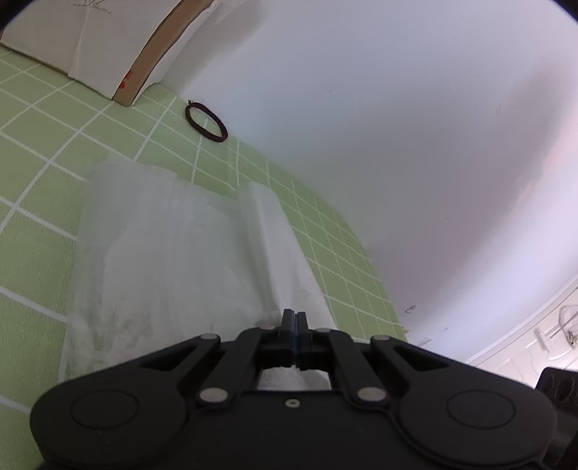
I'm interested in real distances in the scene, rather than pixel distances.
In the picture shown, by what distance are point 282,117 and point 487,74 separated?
1.449ft

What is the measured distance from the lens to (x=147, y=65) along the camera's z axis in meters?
0.214

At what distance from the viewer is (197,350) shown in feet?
0.256

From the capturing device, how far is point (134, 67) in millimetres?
208

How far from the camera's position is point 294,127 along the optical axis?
0.434m

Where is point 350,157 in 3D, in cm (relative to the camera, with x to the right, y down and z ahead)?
(10.9, -15.8, 48.2)

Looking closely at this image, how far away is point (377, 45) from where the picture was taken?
0.337 meters

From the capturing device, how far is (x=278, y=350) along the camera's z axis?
9.5 cm

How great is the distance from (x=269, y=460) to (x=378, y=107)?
0.490m

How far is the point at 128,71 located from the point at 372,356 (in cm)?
33.2

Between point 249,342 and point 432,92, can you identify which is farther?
point 432,92

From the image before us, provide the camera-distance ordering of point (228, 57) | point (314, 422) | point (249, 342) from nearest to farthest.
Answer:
1. point (314, 422)
2. point (249, 342)
3. point (228, 57)

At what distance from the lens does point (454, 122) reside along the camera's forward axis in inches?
17.63

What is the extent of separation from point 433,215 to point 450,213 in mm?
56

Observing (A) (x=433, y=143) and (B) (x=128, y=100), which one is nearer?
(B) (x=128, y=100)

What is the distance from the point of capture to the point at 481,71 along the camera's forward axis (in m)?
0.357

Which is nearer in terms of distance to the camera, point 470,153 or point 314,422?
point 314,422

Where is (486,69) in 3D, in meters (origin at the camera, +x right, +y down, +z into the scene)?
(0.392, -0.350, 0.349)

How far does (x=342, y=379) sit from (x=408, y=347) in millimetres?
29

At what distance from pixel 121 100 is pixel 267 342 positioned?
31.3cm

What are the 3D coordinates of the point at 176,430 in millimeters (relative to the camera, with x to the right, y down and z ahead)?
(-23, 38, 40)

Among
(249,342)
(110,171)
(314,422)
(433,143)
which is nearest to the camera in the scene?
(314,422)

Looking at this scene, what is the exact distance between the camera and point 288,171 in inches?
19.30
